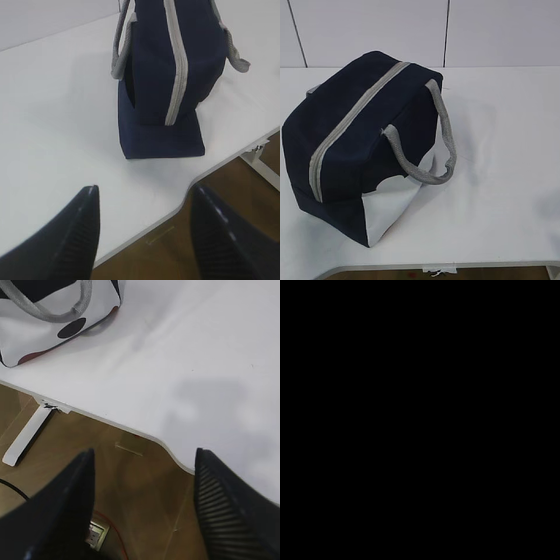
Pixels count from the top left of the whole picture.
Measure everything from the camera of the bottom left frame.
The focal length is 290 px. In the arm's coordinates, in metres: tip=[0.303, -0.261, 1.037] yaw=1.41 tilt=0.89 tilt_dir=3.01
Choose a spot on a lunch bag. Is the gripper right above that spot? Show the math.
Lunch bag: pixel (17, 338)
Going straight down, the gripper lands at: (150, 544)
Gap right in the picture ≈ -0.192 m
Gap up in the picture ≈ 0.263 m
Picture right, in the arm's axes = (cos(yaw), sin(yaw)) = (cos(1.41), sin(1.41)) = (0.160, 0.987)
Picture up, in the arm's axes = (-sin(yaw), cos(yaw)) = (-0.987, 0.160)
Move = gap right × picture right + gap up × picture up = -0.192 × (0.160, 0.987) + 0.263 × (-0.987, 0.160) = (-0.290, -0.147) m
New position = tip + move = (0.303, -0.261) + (-0.290, -0.147) = (0.013, -0.408) m
Distance to move = √((-0.290)² + (-0.147)²) = 0.325 m
Lined up (within 0.02 m)? 0.325 ≥ 0.02, so no
